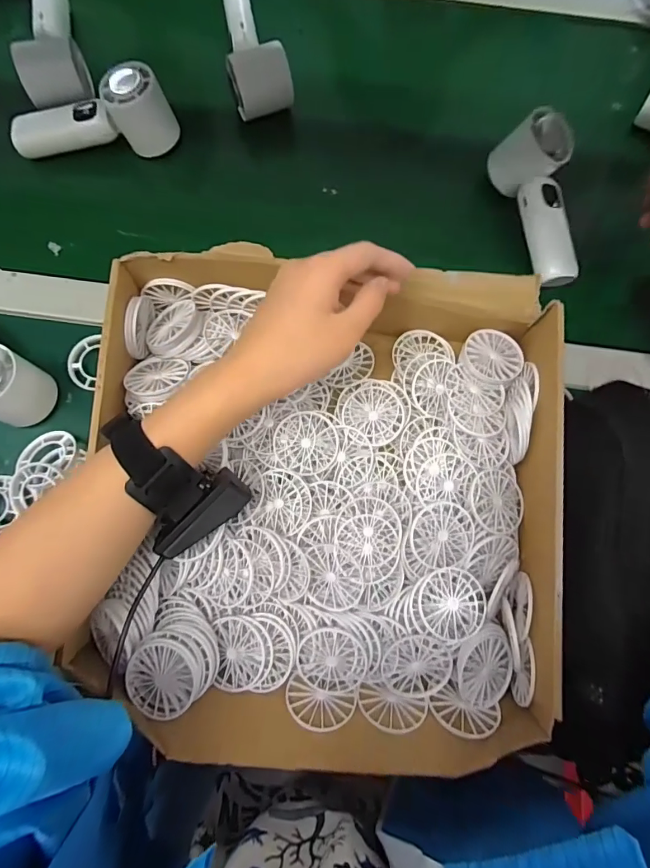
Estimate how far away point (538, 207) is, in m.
0.382
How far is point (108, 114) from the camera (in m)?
0.401
